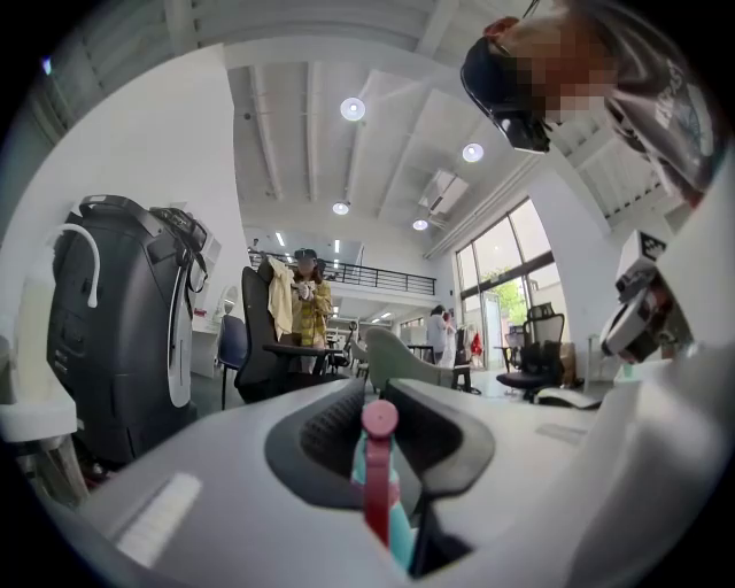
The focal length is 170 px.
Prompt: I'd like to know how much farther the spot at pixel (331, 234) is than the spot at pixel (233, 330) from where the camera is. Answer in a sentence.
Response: The depth gap between the spot at pixel (233, 330) and the farther spot at pixel (331, 234) is 516 cm.

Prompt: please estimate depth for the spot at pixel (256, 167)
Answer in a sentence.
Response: Along the camera's viewing axis, the spot at pixel (256, 167) is 439 cm out.

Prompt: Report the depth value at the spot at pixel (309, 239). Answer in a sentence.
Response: The image puts the spot at pixel (309, 239) at a depth of 719 cm.

